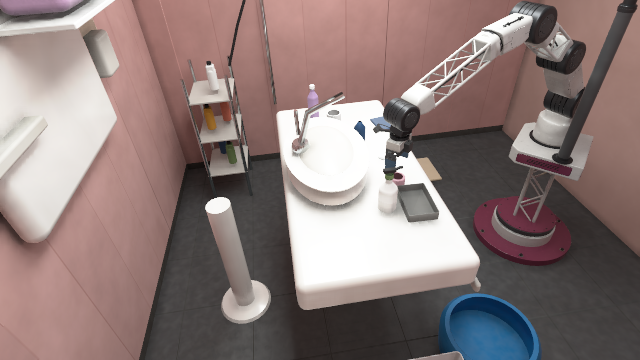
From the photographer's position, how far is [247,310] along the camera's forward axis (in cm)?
199.0

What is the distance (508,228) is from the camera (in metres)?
2.227

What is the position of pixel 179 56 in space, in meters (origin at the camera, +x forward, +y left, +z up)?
(2.545, 0.972, 0.855)

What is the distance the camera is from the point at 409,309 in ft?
6.478

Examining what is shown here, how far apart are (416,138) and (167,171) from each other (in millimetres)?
2065

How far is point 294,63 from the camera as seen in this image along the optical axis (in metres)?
2.694

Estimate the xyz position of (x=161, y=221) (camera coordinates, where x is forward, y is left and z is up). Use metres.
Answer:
(2.315, 0.998, -0.261)

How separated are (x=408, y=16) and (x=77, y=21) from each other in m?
2.175

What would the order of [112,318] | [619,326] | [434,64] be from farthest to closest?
[434,64], [619,326], [112,318]

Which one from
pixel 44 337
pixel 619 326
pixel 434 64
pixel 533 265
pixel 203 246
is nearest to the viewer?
pixel 44 337

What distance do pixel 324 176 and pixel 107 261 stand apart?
103.3 cm

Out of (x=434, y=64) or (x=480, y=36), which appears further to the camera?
(x=434, y=64)

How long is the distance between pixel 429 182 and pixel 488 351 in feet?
3.097

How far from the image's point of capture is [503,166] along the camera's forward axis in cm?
292.5

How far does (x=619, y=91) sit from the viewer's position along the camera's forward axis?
7.083 ft

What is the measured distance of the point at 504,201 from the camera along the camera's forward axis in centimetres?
237.1

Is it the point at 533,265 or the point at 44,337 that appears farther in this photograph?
the point at 533,265

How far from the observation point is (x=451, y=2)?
2596 mm

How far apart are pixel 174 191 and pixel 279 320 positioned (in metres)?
1.274

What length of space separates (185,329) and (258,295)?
0.411 m

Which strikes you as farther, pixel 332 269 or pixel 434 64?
pixel 434 64

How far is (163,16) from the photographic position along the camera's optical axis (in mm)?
2381

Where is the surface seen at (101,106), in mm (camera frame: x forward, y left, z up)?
(1559, 926, 311)
